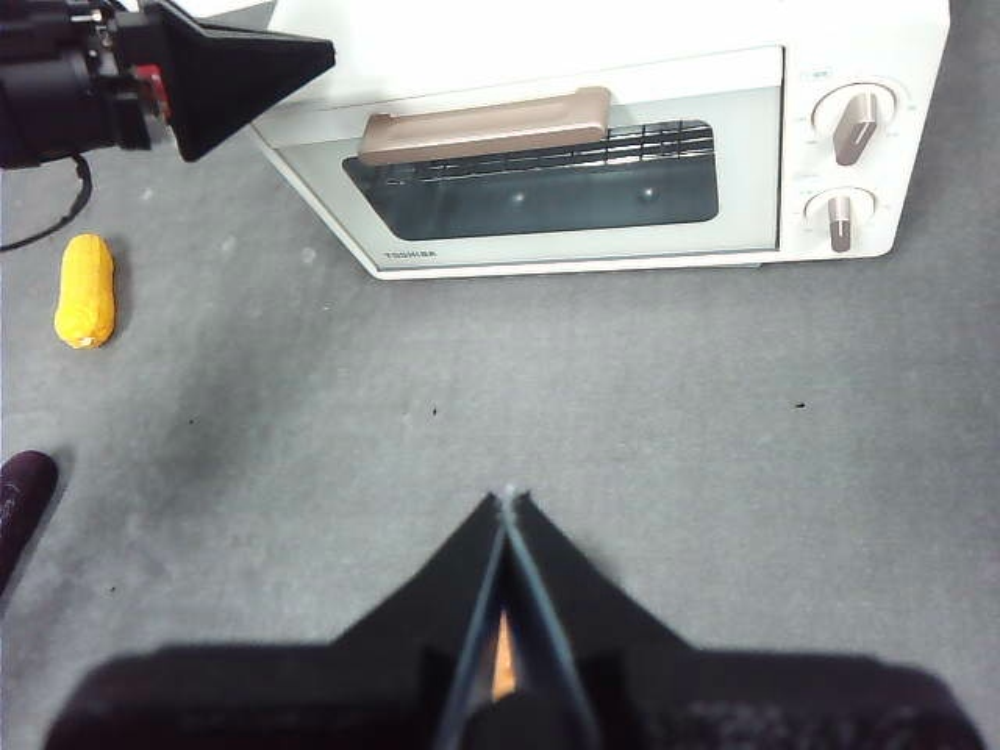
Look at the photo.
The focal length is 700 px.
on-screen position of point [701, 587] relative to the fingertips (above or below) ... below
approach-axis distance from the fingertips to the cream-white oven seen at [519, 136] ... 25.5 centimeters
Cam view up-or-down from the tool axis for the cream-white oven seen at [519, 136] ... up
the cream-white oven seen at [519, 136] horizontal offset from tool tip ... right: 0.4 centimeters
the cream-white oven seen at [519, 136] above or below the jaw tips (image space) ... above
